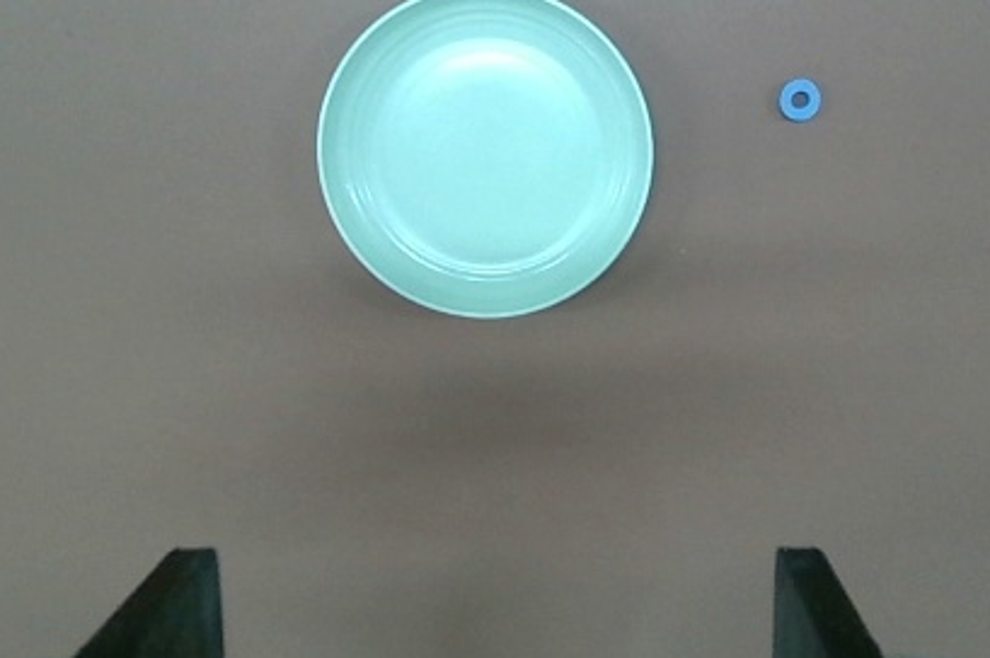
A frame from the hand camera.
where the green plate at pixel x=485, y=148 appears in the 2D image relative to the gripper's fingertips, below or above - Above
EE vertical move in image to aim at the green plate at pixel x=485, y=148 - Up
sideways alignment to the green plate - Left: 0.036m
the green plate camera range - 0.574m
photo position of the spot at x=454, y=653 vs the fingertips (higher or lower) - Lower
